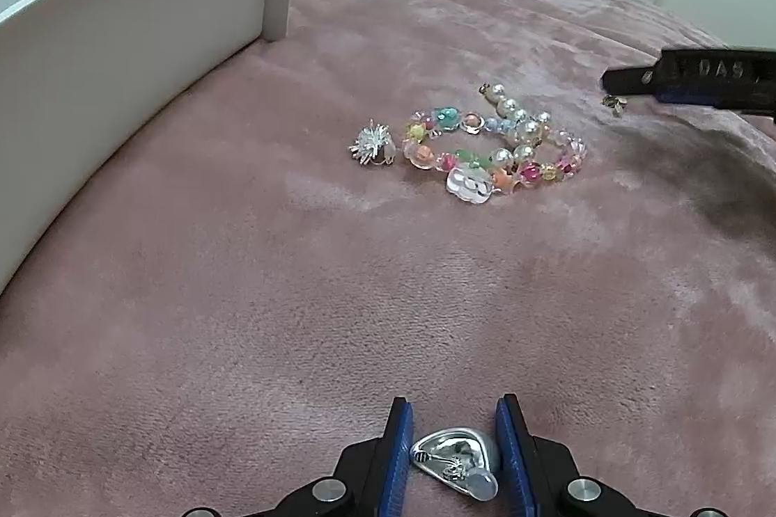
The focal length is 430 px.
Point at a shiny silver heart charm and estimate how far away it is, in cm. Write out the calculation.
Pixel: (455, 461)
Edge pixels: (423, 437), (497, 477)
Size in pixels = √((497 - 423)² + (477 - 437)²) = 84 px
Actual size ≈ 2.2 cm
Depth = focal length · actual size / size in pixels = 430 · 2.2 / 84 = 11.3 cm
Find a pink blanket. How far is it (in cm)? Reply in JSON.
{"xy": [235, 275], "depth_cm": 12.7}
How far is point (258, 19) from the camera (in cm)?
22.0
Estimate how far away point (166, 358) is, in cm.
10.7
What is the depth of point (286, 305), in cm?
12.5
